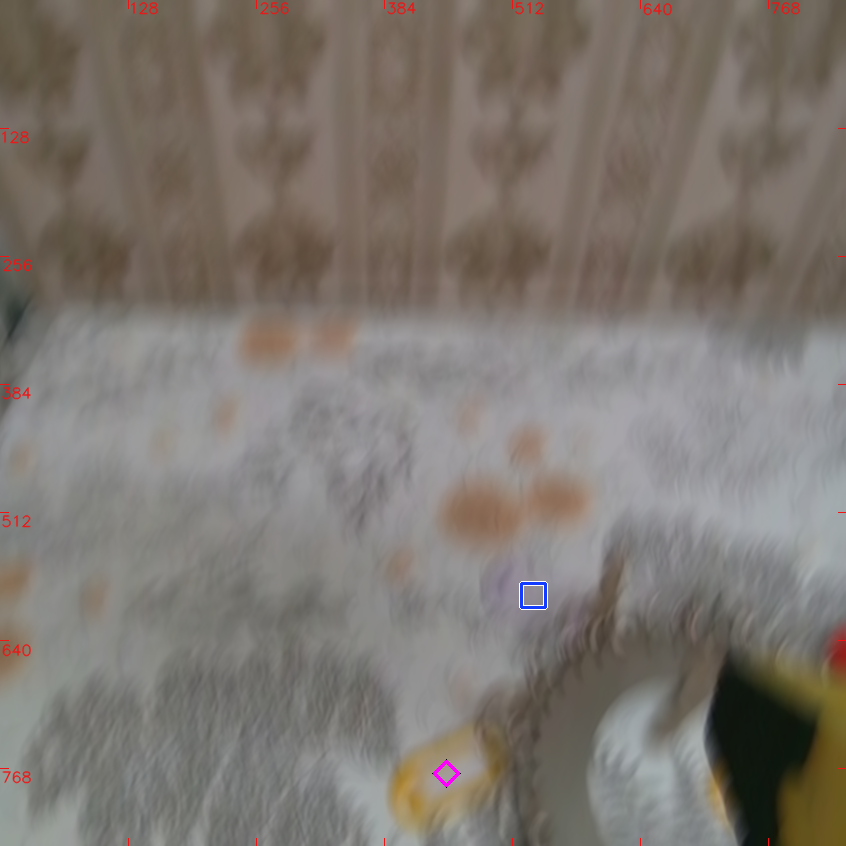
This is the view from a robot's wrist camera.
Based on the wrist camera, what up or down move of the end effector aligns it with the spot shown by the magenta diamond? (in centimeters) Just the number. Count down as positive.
18.6
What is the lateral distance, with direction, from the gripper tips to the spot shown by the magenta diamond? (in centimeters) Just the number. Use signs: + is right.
4.9
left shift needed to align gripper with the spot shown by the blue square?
No.
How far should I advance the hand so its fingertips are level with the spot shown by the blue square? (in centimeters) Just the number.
21.4
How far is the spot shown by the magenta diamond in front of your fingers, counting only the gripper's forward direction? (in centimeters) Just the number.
14.3
